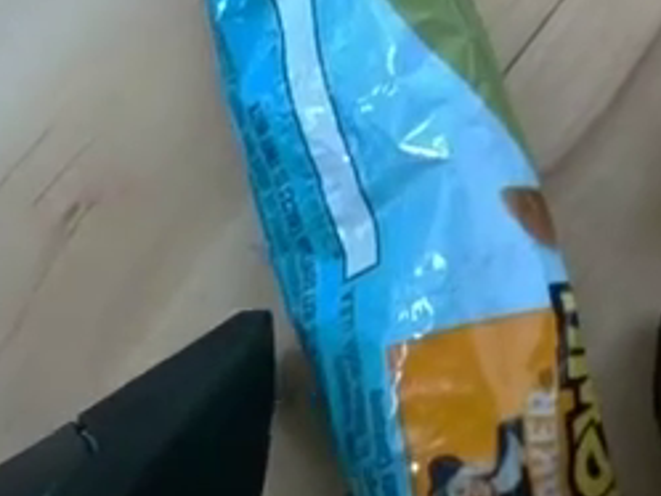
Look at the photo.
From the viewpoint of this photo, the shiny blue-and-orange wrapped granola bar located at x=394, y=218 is nine centimetres away.
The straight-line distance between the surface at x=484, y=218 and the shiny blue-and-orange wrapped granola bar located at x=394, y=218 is one centimetre.
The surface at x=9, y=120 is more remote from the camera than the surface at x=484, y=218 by four centimetres.
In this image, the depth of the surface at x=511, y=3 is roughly twelve centimetres.
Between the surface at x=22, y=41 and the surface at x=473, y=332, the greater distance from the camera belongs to the surface at x=22, y=41.
